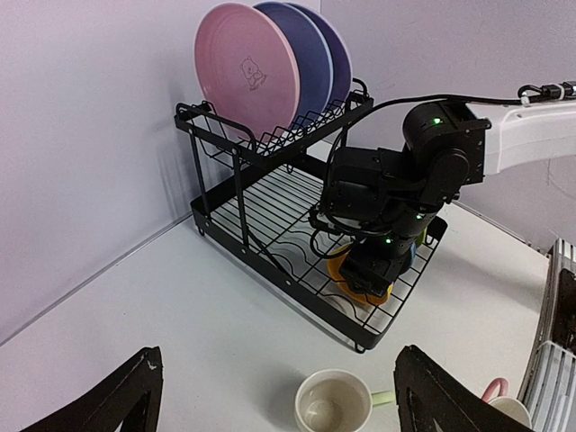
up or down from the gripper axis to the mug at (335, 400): down
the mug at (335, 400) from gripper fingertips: 328 millimetres
